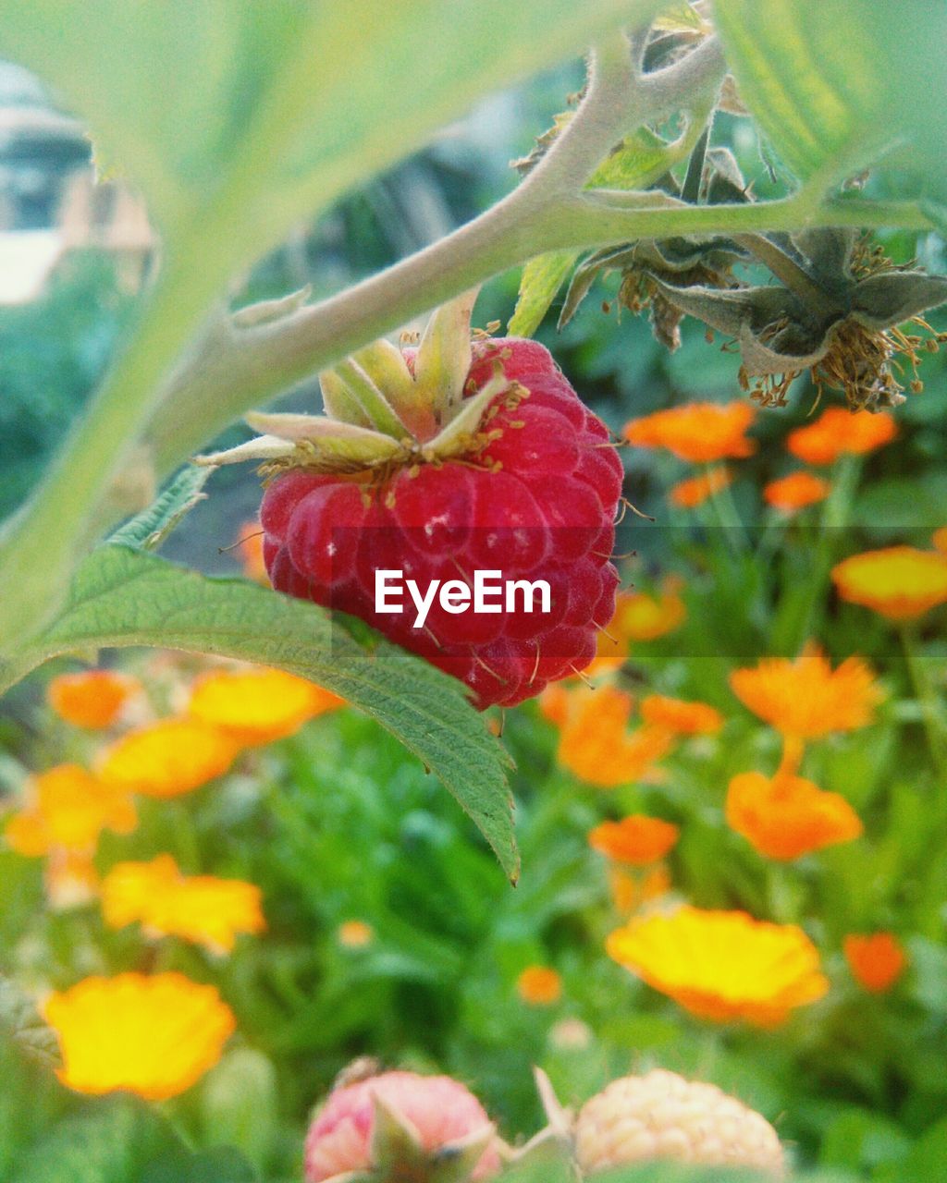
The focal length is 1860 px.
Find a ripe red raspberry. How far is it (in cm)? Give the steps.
Position in the image: (452, 504)
Opposite edges: (325, 397), (605, 621)
Size in pixels = sqrt((605 - 325)**2 + (621 - 397)**2) = 359 px
Actual size ~ 2.0 cm
Depth = focal length * actual size / size in pixels = 1860 * 2.0 / 359 = 10.4 cm
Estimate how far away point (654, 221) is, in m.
0.088
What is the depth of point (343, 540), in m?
0.101
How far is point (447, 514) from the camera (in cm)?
10.1
